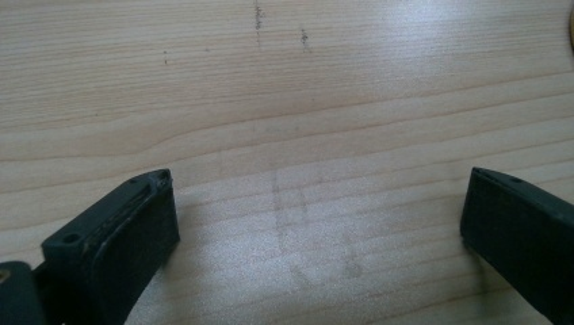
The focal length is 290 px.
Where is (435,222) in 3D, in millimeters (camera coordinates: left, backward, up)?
(-55, -109, -22)

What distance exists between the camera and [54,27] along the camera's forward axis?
146 mm

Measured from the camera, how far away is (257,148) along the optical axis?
0.12m

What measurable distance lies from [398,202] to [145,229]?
3.44 inches

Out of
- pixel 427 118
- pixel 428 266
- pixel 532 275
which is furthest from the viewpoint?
pixel 427 118

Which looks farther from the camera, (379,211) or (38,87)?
(38,87)

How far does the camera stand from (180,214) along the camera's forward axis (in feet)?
0.36

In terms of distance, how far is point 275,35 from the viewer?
145mm

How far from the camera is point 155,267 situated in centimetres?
7.8

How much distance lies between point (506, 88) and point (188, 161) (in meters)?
0.15

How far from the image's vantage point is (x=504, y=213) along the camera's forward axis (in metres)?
0.07

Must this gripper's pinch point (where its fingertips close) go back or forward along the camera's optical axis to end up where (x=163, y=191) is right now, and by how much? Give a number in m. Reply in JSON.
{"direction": "back", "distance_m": 0.033}

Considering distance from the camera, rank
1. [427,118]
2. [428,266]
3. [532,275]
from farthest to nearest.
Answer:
[427,118]
[428,266]
[532,275]

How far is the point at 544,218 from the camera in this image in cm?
6.2

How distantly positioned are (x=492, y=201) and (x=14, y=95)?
0.611 ft

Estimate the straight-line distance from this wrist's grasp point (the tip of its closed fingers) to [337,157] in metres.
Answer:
0.02

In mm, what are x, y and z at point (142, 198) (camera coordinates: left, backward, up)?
(36, -73, -9)

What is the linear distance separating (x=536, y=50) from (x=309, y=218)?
14.2 cm

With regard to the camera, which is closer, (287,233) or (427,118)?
(287,233)

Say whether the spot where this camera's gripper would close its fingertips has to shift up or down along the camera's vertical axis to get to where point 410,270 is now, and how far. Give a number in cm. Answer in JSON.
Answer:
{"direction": "down", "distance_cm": 3.0}

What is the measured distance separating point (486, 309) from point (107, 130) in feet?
0.52

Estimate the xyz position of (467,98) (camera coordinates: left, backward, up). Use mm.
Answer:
(-82, -132, 29)

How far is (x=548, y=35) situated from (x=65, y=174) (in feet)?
0.76

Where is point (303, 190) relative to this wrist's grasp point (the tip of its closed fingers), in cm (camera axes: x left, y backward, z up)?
(0.3, -0.1, -0.3)

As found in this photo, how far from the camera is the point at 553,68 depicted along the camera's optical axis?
0.14 meters

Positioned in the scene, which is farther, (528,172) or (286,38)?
(286,38)

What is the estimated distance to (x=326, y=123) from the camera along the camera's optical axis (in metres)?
0.13
